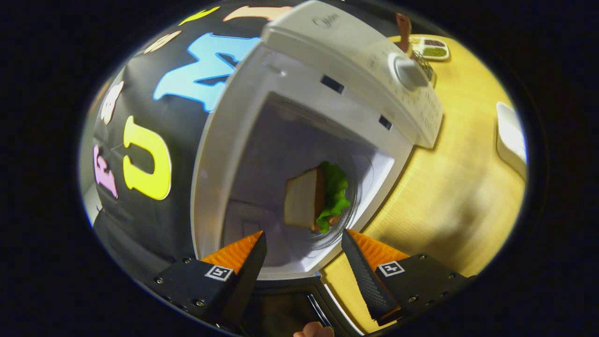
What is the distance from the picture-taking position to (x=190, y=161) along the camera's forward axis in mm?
367

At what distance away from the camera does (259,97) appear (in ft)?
0.274

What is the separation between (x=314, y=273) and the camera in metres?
0.240

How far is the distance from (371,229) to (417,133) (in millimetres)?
183

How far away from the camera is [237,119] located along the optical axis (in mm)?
85

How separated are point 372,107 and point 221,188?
6.27 inches

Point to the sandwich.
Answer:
(313, 199)

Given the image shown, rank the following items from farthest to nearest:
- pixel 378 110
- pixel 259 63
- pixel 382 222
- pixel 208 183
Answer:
pixel 382 222, pixel 378 110, pixel 208 183, pixel 259 63

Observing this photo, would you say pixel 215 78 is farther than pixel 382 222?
Yes

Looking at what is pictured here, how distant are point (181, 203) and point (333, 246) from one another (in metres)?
0.490

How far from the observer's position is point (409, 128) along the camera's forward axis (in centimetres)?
13.1

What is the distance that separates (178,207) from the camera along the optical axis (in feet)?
1.253

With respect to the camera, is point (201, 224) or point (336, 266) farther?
point (336, 266)

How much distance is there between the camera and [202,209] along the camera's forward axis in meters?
0.104

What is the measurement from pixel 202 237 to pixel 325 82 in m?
0.196

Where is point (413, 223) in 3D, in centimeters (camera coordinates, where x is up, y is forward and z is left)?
(-8.4, 15.6, -16.0)

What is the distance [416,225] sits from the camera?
0.493ft

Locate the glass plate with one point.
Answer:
[344,220]

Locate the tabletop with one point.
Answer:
(449, 187)

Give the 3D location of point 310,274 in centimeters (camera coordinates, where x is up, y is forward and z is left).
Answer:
(-23.5, 23.6, -2.0)

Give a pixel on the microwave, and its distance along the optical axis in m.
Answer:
(327, 61), 0.073 m
